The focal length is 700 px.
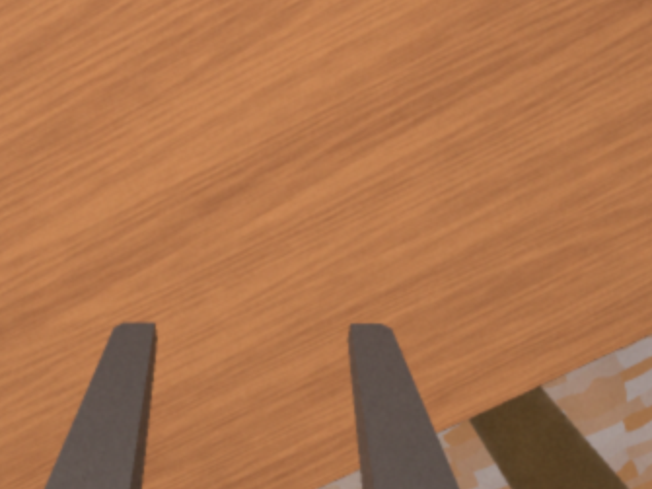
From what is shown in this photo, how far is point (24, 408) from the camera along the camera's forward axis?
218mm

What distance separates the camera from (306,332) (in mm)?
224

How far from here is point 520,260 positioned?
0.228 metres

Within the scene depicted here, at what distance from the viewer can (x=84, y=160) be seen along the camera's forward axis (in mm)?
195

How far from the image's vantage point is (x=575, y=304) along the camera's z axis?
23.6cm

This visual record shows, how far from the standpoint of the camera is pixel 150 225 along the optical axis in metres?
0.204

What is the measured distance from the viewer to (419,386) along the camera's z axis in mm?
238

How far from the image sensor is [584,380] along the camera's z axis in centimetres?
106.8

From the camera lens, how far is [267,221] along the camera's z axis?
0.689 ft
